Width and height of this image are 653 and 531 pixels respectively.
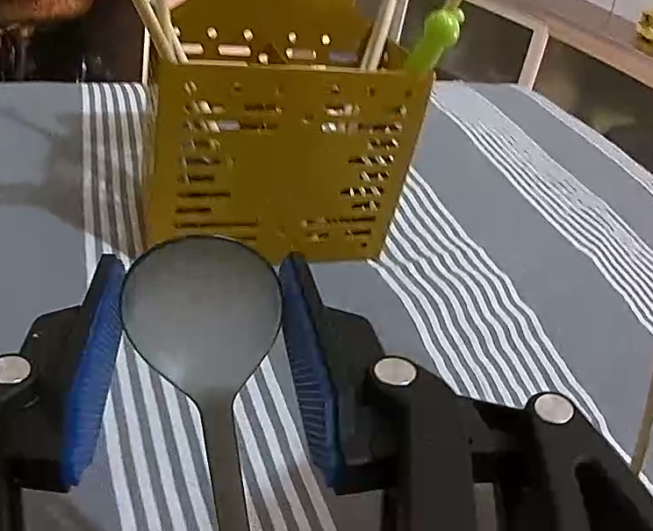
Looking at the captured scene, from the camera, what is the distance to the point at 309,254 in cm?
34.1

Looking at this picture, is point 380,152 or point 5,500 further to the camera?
point 380,152

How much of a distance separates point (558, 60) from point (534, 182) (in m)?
1.14

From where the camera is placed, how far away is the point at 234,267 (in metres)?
0.12

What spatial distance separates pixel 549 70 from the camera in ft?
4.69

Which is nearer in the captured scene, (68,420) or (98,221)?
(68,420)

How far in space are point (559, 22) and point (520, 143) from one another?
1045 mm

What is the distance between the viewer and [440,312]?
331mm

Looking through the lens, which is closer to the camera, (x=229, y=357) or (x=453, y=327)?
(x=229, y=357)

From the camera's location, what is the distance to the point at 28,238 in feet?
0.96

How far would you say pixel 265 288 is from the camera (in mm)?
121

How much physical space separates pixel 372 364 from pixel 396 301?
9.69 inches

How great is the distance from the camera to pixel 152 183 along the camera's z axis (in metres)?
0.27

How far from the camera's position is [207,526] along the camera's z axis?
0.680 ft

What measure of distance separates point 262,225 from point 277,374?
3.51 inches

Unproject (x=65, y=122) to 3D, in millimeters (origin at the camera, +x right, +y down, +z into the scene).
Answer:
(-206, -109, 383)

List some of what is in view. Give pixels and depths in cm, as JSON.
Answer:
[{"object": "green-handled utensil", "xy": [435, 35], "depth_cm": 26.2}, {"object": "yellow perforated utensil basket", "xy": [283, 161], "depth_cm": 28.6}, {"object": "grey metal spoon", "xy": [202, 311], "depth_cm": 11.6}]

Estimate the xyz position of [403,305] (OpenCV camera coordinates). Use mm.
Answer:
(47, 25, 330)
